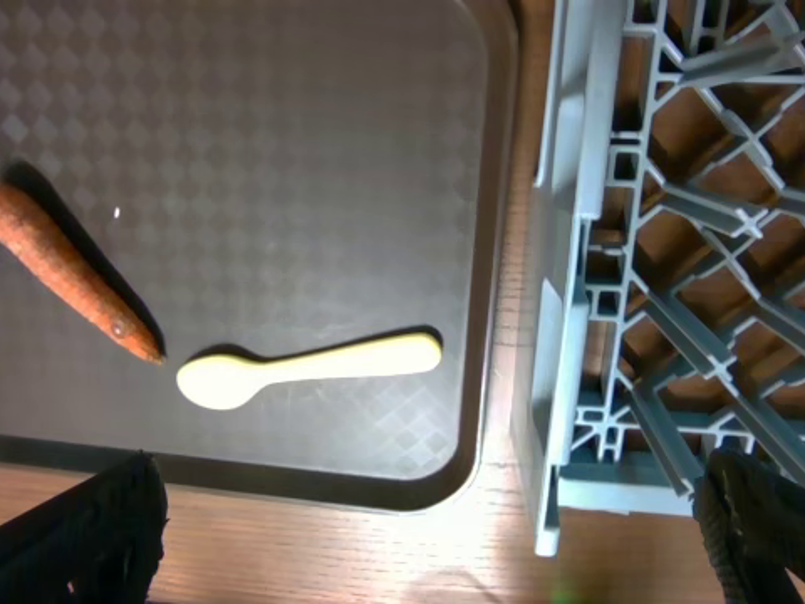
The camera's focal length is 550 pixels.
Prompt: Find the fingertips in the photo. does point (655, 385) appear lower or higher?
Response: higher

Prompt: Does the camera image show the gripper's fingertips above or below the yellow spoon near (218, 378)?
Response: below

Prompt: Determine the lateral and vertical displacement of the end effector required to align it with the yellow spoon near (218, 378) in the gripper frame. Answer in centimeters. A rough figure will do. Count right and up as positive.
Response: -12, -10

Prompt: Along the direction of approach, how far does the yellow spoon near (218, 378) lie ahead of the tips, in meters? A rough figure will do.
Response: 0.20

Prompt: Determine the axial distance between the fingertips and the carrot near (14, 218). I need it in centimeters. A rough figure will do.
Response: 20

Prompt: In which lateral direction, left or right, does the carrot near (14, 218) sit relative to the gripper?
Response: left

